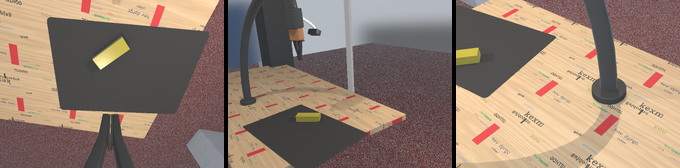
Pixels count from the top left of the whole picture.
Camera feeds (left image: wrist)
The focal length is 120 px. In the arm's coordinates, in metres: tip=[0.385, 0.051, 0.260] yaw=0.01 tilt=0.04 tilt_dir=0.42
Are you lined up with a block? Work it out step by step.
Block: at (111, 53)
Going straight down, the gripper lands at: (108, 55)
Offset right in the picture: about 0.008 m
Offset up in the picture: about 0.009 m
Picture right, in the arm's axes = (cos(yaw), sin(yaw)) = (cos(0.01), sin(0.01)) = (1.000, 0.010)
Picture up, in the arm's axes = (-sin(yaw), cos(yaw)) = (-0.010, 1.000)
Move = offset right * picture right + offset up * picture up = 0.008 * (1.000, 0.010) + 0.009 * (-0.010, 1.000) = (0.008, 0.009) m
Goal = tip + move = (0.385, 0.051) + (0.008, 0.009) = (0.393, 0.060) m
Distance to move = sqrt(0.008^2 + 0.009^2) = 0.012 m
Lined up (within 0.02 m)? 0.012 < 0.02, so yes
